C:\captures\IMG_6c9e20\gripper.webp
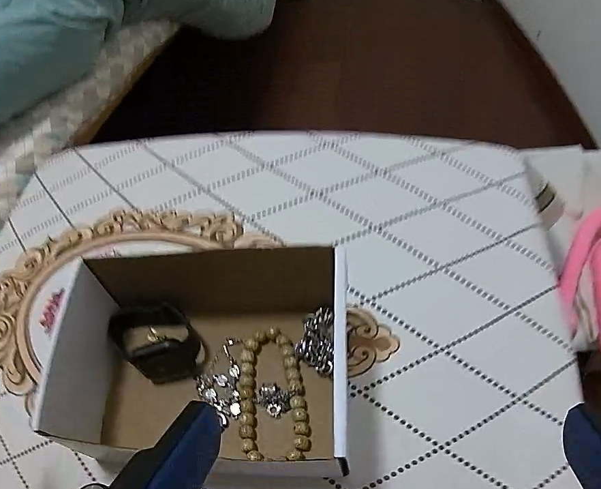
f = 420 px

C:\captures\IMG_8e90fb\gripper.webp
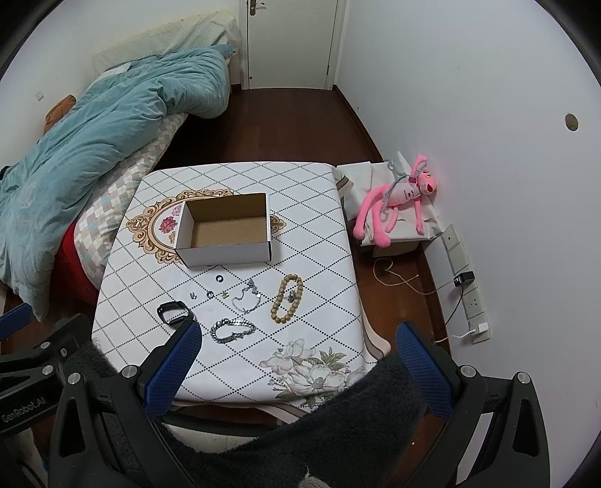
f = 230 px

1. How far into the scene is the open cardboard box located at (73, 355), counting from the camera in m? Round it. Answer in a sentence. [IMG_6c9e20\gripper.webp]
The open cardboard box located at (73, 355) sits 0.24 metres from the camera.
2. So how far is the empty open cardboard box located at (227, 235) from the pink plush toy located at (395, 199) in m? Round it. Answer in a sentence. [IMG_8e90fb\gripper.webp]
The direct distance between the empty open cardboard box located at (227, 235) and the pink plush toy located at (395, 199) works out to 0.68 metres.
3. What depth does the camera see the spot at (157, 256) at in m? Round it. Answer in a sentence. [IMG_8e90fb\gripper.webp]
Relative to the camera, the spot at (157, 256) sits at a depth of 0.44 metres.
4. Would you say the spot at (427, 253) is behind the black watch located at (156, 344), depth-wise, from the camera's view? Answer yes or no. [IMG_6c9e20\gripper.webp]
Yes.
